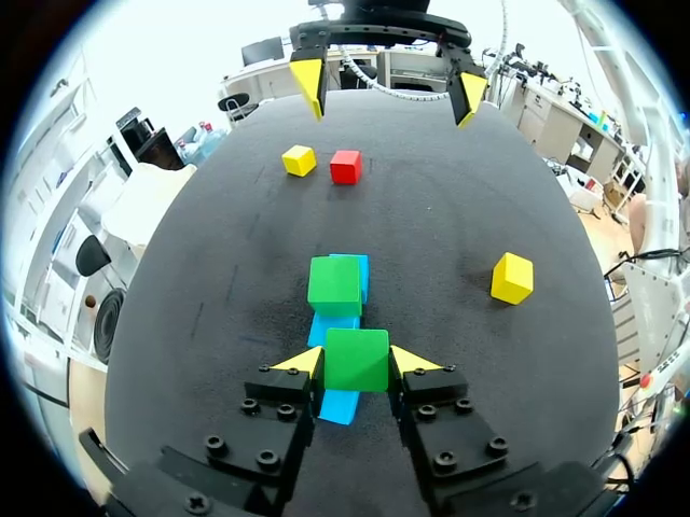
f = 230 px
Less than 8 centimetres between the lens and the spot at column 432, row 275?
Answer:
No
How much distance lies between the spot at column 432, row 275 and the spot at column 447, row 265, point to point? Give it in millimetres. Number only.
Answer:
19
